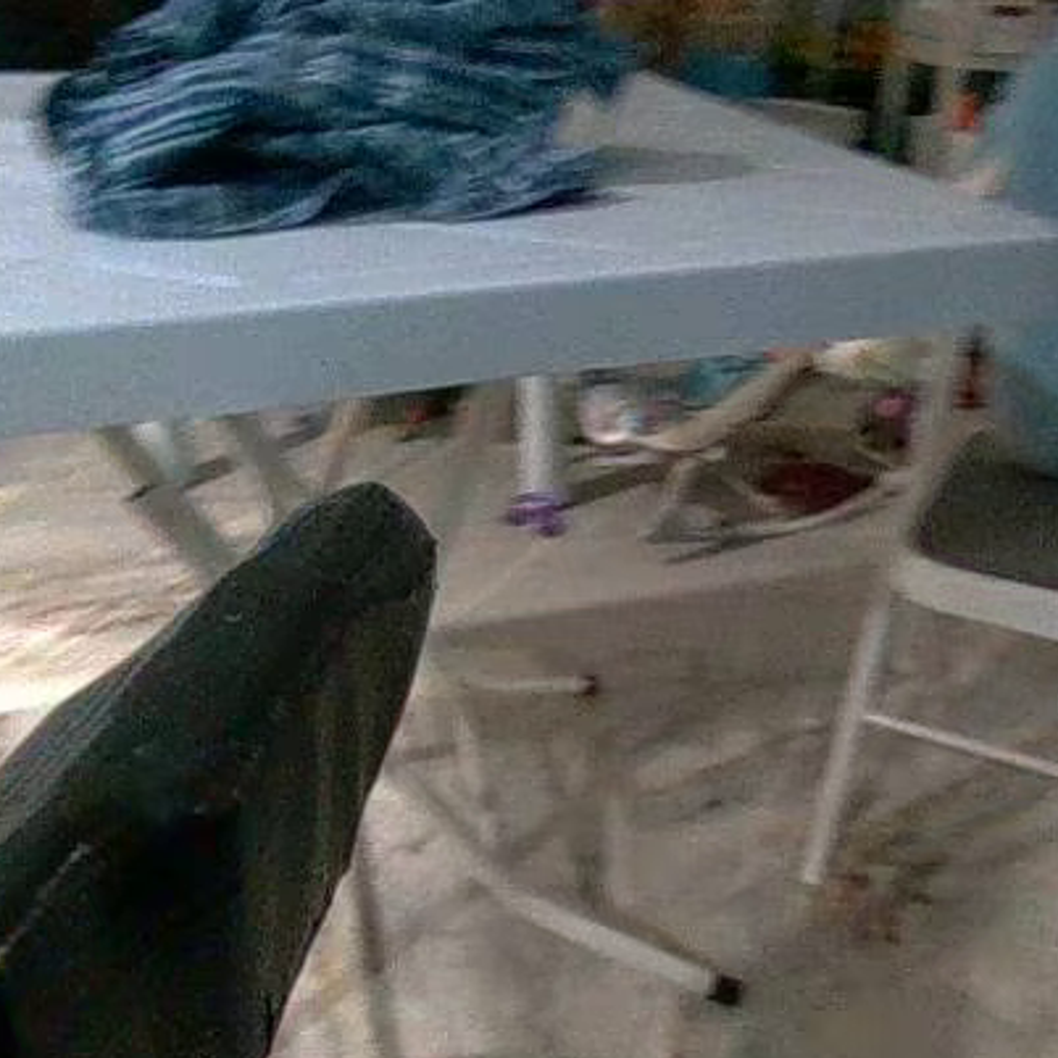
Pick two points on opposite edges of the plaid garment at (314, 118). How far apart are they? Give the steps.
Physical size ≈ 26.2 cm
Endpoints: (46, 118), (556, 118)
Size in the image = 556 − 46 = 510 px
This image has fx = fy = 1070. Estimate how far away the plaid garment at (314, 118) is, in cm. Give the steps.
Distance = focal length × physical size ÷ size in the image = 1070 × 26.2 ÷ 510 = 55.0 cm
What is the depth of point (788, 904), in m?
1.060
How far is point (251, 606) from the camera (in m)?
0.074
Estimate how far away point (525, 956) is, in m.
1.002
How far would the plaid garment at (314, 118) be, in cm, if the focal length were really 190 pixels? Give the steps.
Distance = focal length × physical size ÷ size in the image = 190 × 26.2 ÷ 510 = 9.8 cm
